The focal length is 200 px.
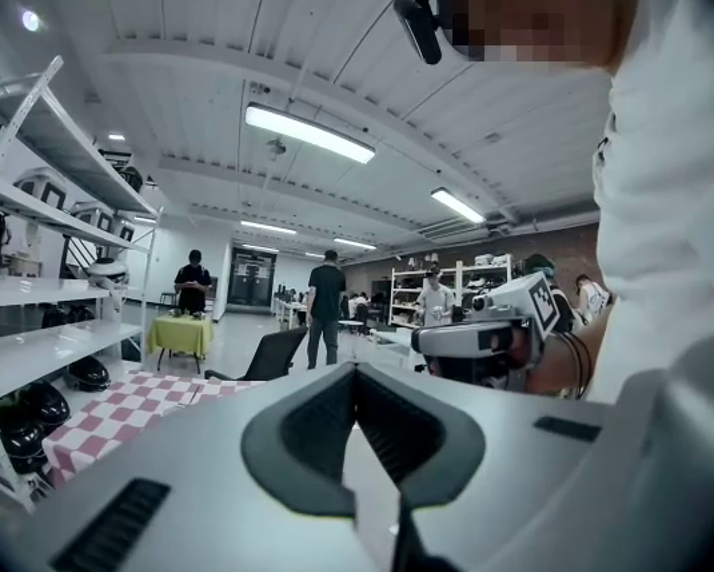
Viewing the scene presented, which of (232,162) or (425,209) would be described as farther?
(425,209)

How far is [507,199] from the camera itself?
2.714m

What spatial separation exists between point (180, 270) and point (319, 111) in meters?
2.878

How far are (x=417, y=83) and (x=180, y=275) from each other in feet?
12.088

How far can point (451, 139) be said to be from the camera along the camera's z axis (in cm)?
171.9

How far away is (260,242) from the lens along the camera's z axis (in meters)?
4.680

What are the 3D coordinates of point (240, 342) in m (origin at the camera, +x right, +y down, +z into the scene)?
(-2.295, 1.174, 3.641)

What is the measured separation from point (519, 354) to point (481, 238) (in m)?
4.397

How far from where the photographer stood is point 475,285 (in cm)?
342.7

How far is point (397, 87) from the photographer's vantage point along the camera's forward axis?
1192 mm

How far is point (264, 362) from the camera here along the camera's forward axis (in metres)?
1.087

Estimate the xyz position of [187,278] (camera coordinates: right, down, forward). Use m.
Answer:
(-2.485, -0.057, 2.421)

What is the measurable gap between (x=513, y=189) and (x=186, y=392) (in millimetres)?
3972

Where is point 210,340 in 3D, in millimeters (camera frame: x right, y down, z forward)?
(-2131, 839, 2528)

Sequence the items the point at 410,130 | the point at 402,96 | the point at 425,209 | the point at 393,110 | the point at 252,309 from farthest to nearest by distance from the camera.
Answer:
the point at 252,309 > the point at 425,209 > the point at 410,130 > the point at 393,110 > the point at 402,96

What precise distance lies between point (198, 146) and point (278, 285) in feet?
12.248

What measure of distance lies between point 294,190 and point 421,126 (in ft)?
6.970

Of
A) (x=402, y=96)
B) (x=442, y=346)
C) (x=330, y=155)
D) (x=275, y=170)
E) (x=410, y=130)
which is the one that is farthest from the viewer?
(x=275, y=170)

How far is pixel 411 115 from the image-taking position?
1482 mm

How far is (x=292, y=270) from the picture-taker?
5320 millimetres

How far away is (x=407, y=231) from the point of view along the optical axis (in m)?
4.246

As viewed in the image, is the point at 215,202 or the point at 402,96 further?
the point at 215,202

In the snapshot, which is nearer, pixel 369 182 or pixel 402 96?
pixel 402 96
